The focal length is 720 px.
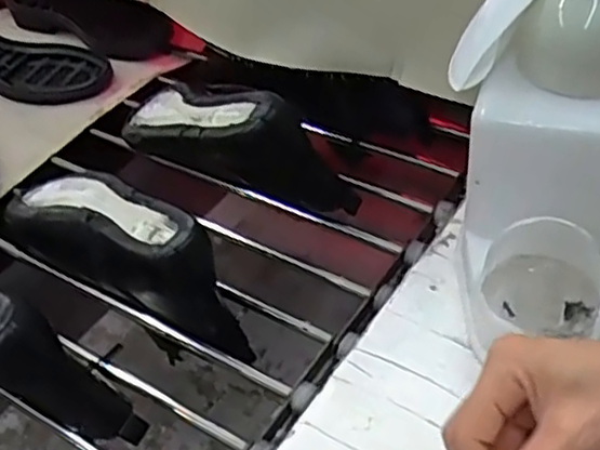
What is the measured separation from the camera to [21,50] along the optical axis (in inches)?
37.56

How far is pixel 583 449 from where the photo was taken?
0.971 feet

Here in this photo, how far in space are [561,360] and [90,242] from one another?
1.438ft

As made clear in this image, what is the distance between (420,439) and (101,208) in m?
0.346

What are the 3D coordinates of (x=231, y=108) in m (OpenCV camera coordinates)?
(-0.064, -0.109, 0.679)

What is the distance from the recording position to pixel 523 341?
12.86 inches

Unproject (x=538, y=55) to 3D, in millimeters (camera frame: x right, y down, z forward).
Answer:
(167, -118, 503)

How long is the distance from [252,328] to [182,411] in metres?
0.224

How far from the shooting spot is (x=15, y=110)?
35.37 inches

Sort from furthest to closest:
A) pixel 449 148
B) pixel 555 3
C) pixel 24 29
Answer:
pixel 24 29
pixel 449 148
pixel 555 3

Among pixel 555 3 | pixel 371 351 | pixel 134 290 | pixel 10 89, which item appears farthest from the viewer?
pixel 10 89

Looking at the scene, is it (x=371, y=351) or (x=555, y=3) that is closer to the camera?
(x=555, y=3)

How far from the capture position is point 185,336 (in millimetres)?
633

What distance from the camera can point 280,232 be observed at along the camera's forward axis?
3.021ft

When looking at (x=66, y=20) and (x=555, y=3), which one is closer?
(x=555, y=3)

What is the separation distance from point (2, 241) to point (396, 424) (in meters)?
0.459

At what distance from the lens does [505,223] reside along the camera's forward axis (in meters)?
0.544

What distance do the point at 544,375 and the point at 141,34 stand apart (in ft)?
2.673

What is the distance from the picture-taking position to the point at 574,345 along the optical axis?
320mm

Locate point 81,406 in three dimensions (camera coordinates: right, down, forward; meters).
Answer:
(-0.163, 0.135, 0.544)

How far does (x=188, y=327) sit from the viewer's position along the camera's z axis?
2.118 feet

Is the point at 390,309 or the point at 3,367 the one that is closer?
the point at 3,367

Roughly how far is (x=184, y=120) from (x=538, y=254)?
1.187ft
